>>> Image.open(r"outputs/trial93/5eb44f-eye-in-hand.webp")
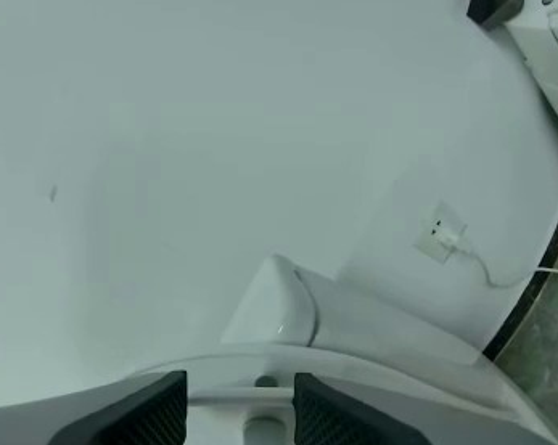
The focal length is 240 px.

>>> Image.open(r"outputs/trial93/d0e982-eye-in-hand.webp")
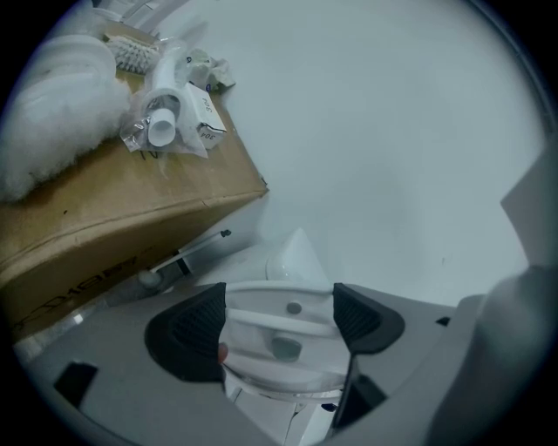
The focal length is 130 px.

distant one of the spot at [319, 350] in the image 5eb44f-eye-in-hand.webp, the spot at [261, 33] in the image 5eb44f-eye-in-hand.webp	the spot at [261, 33] in the image 5eb44f-eye-in-hand.webp
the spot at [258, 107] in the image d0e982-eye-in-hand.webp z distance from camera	27.2 cm
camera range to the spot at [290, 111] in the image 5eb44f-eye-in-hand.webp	34.0 cm
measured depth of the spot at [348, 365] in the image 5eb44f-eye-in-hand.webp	14.4 cm
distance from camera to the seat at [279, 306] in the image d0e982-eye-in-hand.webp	11.8 cm
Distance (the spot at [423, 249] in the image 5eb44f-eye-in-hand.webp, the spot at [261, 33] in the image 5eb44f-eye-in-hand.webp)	42.7 cm
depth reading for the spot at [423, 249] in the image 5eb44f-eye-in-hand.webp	40.6 cm
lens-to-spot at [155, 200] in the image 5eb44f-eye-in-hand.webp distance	33.0 cm
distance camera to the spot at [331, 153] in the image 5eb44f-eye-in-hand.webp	35.8 cm
